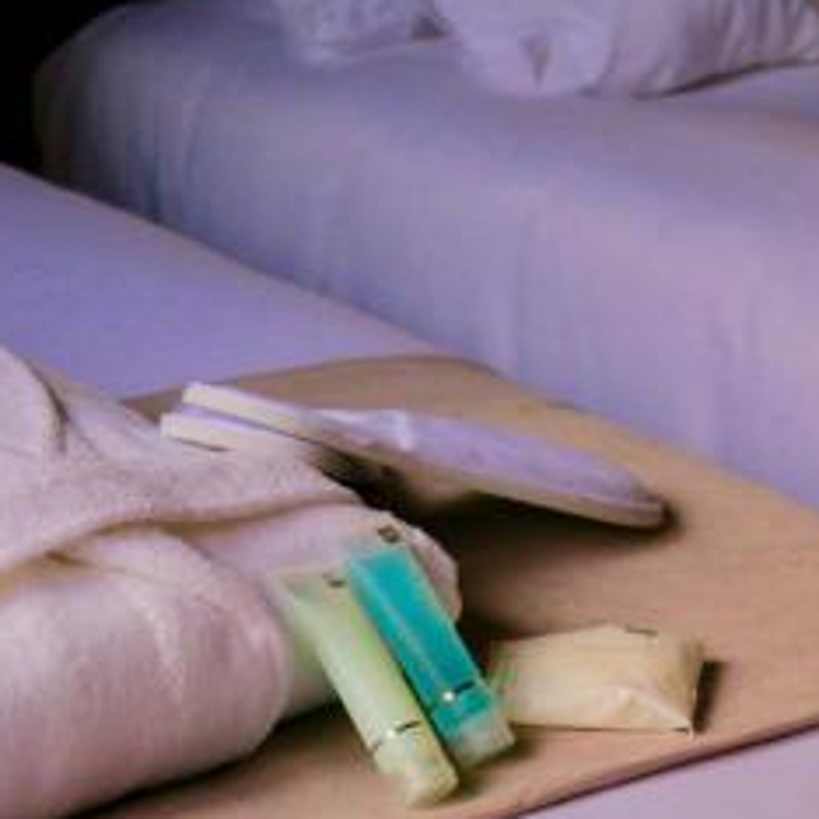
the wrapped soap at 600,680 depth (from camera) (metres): 1.43
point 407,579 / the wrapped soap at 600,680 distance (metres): 0.08
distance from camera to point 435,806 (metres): 1.38
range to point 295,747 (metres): 1.43
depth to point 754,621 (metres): 1.53
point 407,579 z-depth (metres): 1.43
